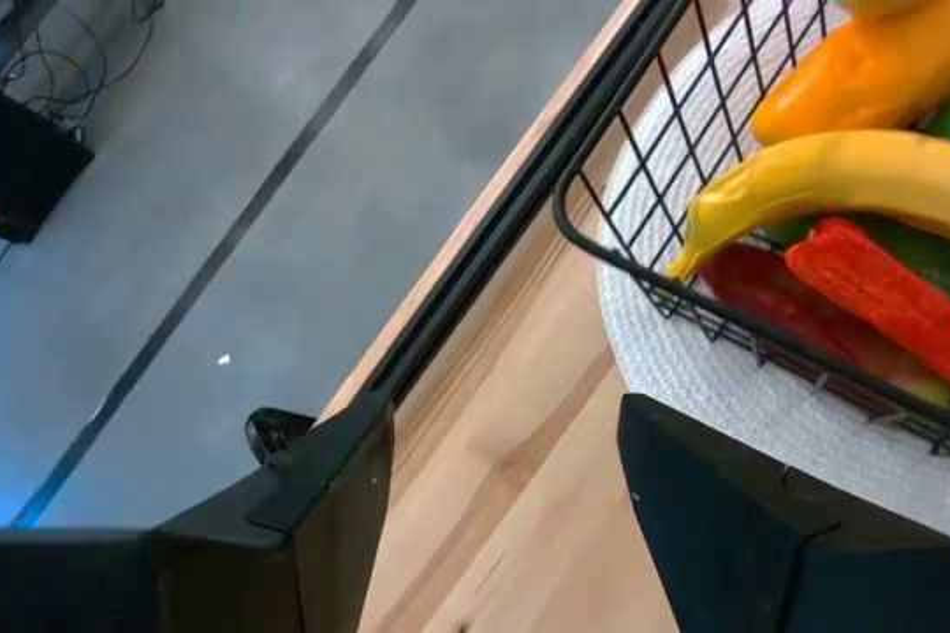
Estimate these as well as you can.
jaw alignment to the yellow banana at (920, 178) (m): 0.167 right, 0.033 up
the yellow banana at (920, 178) along-axis distance ahead of gripper (m): 0.130
